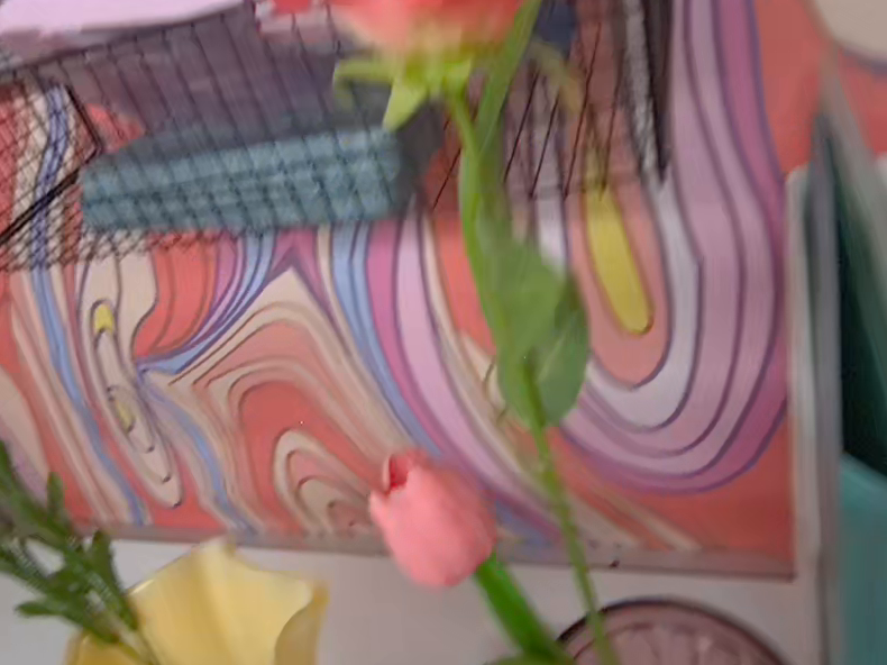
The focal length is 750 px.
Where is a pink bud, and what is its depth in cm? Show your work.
Position in the image: (432, 516)
Edge pixels: (384, 474), (476, 566)
Apparent span = √((476 − 384)² + (566 − 474)²) = 130 px
Actual span ≈ 4.4 cm
Distance from the camera = focal length × actual span ÷ apparent span = 750 × 4.4 ÷ 130 = 25.4 cm
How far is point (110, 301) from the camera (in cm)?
66.6
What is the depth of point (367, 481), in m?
0.68
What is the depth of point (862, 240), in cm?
26.6
